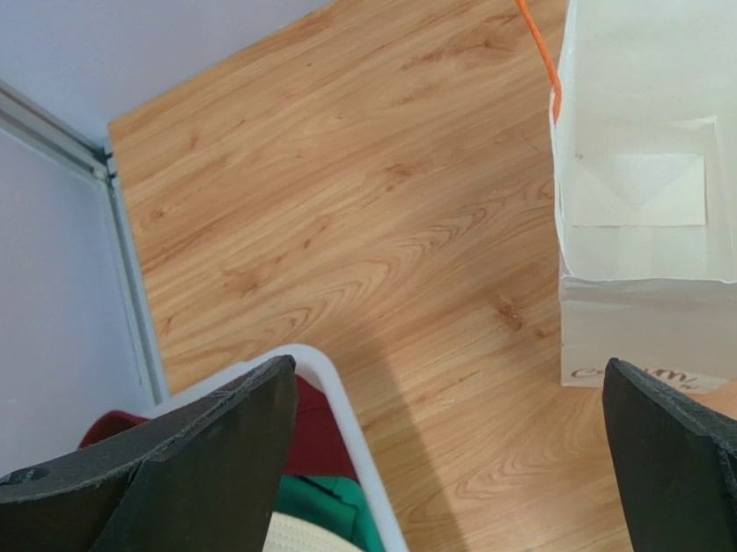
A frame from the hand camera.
> i need the depth for the white basket at (x=343, y=419)
Options: 242mm | 385mm
385mm
> Is the white paper bag at (x=726, y=155) left or right of the robot hand?
Options: right | left
right
> How far sideways must you move the gripper to be aligned with the white basket at (x=343, y=419)?
Options: left by 72mm | right by 72mm
left by 72mm
> How far does the hand have to reach forward to get level with the white paper bag at (x=726, y=155)?
Options: 298mm | 30mm | 138mm | 64mm
298mm
